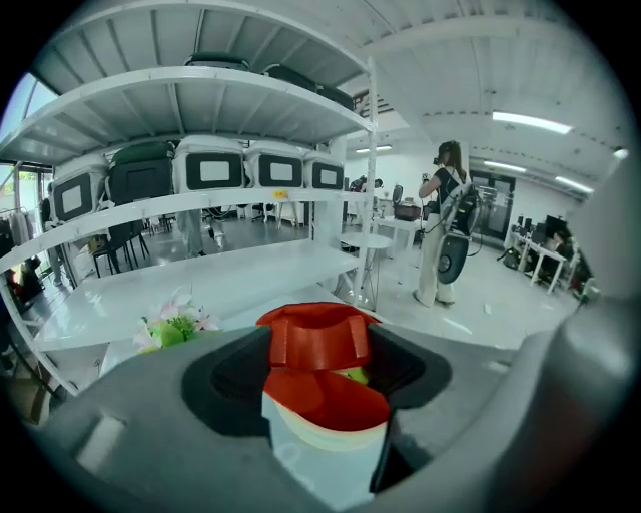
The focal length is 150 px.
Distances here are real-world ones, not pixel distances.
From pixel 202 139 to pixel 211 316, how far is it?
645 millimetres

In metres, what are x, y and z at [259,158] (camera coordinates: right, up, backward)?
(-0.259, 0.411, -0.570)

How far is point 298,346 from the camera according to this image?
0.293 ft

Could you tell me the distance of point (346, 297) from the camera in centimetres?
154.8

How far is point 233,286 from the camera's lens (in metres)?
0.61

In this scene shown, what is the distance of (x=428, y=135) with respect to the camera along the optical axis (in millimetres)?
2542

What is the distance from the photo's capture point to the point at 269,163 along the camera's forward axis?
0.61 meters

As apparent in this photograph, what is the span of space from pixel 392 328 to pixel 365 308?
5.000 feet

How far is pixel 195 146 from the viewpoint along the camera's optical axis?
1.325 ft

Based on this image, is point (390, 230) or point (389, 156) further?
point (389, 156)

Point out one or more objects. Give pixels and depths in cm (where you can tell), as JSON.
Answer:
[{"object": "red block", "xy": [316, 338], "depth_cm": 9.4}, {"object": "container", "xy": [326, 427]}, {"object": "person", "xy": [436, 238]}]

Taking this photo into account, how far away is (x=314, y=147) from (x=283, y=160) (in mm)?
684

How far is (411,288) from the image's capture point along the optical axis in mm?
1736

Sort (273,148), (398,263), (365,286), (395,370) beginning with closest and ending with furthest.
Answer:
1. (395,370)
2. (273,148)
3. (365,286)
4. (398,263)

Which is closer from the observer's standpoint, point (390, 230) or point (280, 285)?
point (280, 285)

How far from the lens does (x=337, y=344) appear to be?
0.286 ft

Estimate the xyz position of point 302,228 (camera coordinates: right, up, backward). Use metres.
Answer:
(-0.390, 0.570, -3.528)

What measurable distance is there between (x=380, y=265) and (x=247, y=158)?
2320 millimetres
